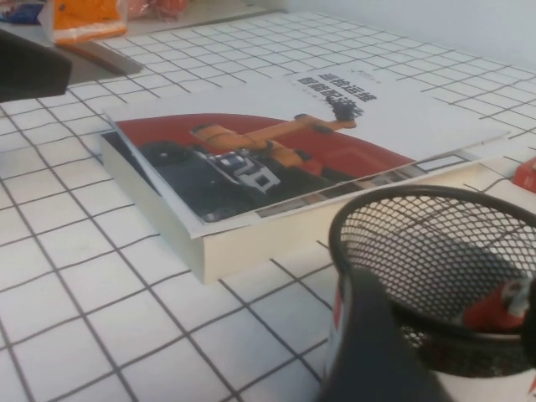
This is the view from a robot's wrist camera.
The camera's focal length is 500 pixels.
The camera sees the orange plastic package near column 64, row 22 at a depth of 77 centimetres.
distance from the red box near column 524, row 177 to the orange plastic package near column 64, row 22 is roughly 67 centimetres
